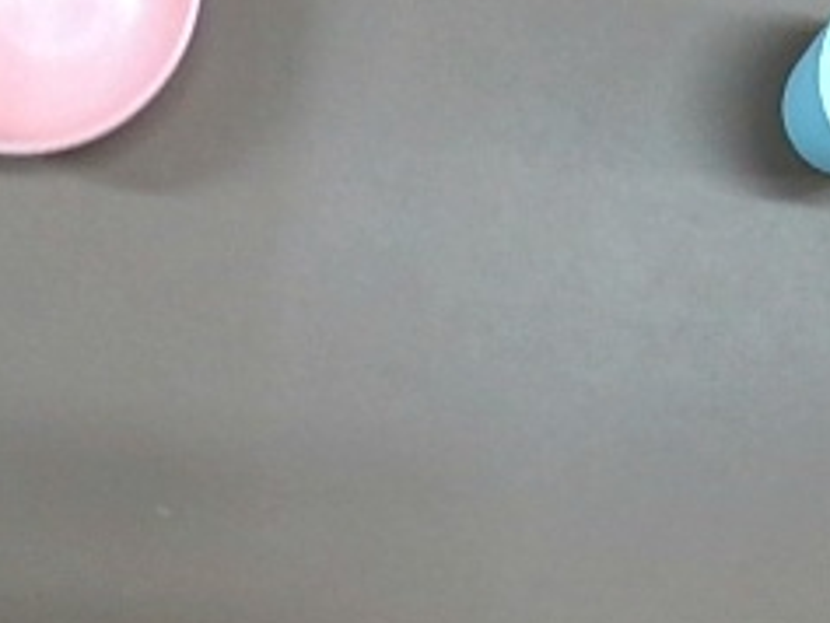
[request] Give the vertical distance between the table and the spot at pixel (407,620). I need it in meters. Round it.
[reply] Its height is 0.00 metres.
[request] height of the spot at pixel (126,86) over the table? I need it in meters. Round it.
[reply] Its height is 0.02 metres.
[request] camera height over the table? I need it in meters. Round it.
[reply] It's 0.57 metres up.
